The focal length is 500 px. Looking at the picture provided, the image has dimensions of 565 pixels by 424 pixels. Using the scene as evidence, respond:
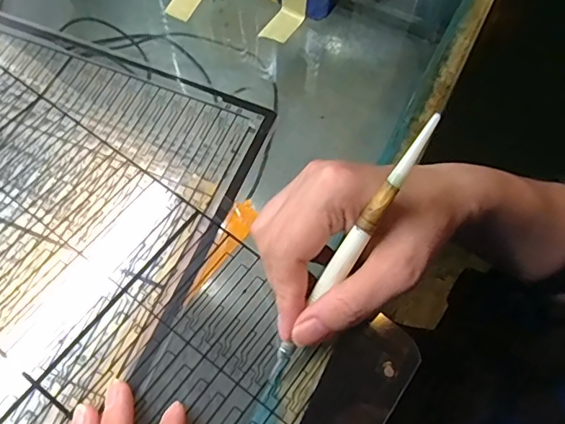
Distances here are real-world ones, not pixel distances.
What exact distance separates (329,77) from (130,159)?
12.69 inches

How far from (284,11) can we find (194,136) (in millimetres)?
132

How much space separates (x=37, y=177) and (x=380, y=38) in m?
0.44

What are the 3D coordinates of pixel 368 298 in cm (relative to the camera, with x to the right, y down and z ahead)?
(3.9, 4.0, 22.9)

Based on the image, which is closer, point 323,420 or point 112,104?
point 112,104

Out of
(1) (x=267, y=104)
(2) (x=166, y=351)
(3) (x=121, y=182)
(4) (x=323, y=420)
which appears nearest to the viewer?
(2) (x=166, y=351)

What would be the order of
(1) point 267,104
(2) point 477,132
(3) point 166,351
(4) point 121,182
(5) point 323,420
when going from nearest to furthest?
(3) point 166,351
(4) point 121,182
(5) point 323,420
(1) point 267,104
(2) point 477,132

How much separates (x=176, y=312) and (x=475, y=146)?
1.46m

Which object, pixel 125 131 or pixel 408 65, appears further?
pixel 408 65

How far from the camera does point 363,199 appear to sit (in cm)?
23.5

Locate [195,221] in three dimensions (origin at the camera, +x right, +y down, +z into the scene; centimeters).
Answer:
(-5.0, 0.5, 29.2)

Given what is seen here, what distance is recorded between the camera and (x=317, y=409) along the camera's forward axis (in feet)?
1.46

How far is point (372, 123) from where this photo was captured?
558 millimetres

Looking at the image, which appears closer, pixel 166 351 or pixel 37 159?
pixel 166 351

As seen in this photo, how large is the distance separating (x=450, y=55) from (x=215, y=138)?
0.612 feet

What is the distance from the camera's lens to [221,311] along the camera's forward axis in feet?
0.89

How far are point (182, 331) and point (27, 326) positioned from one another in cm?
8.0

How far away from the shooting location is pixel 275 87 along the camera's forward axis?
21.60 inches

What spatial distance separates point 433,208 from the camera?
247mm

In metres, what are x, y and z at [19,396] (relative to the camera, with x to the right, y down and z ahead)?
(-0.129, 0.090, 0.247)

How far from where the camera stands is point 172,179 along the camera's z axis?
0.992ft

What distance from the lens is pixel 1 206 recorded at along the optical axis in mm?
293

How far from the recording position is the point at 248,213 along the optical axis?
0.30 m
